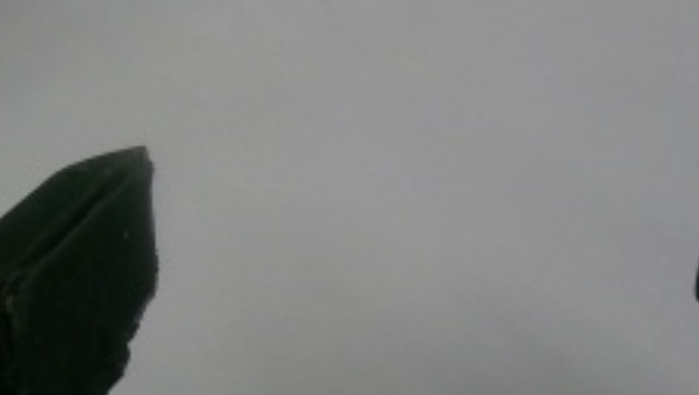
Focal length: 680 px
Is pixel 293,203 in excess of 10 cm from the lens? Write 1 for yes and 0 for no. 1
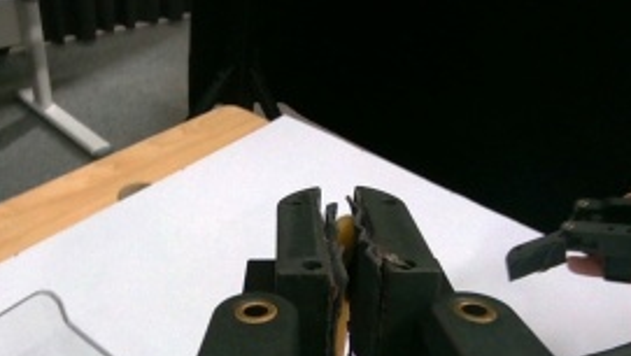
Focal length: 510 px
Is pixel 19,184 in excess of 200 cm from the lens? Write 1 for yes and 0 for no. 0
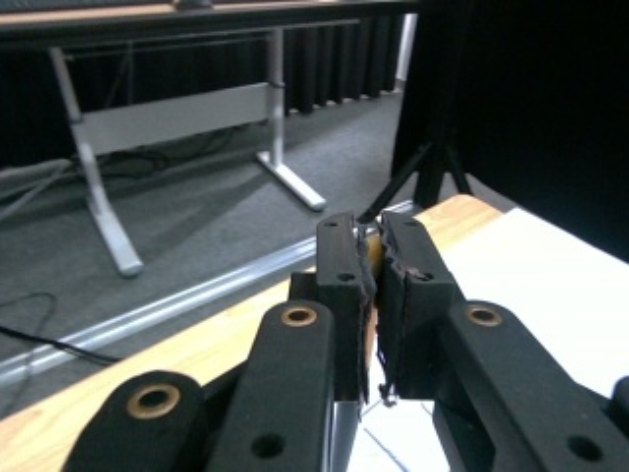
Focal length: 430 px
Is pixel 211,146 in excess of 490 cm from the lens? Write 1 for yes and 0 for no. 0
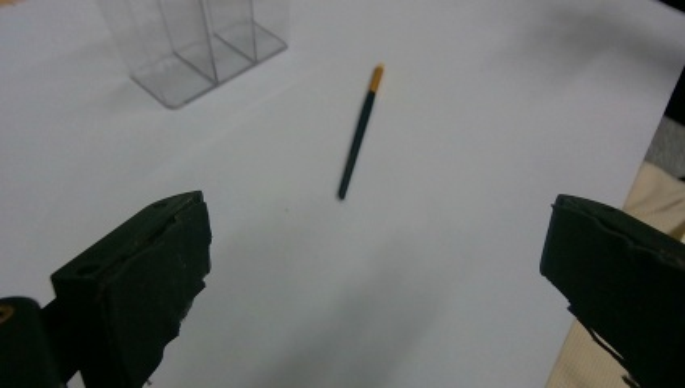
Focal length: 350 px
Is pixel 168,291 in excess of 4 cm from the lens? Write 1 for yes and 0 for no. 1
